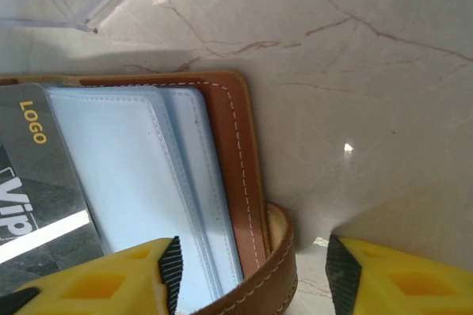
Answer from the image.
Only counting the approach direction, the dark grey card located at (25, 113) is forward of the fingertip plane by 0.032 m.
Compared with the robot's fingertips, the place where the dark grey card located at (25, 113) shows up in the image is higher.
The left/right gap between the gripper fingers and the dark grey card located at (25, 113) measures 0.080 m to the left.
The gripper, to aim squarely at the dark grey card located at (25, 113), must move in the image up.
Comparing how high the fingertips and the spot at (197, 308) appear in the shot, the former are higher.
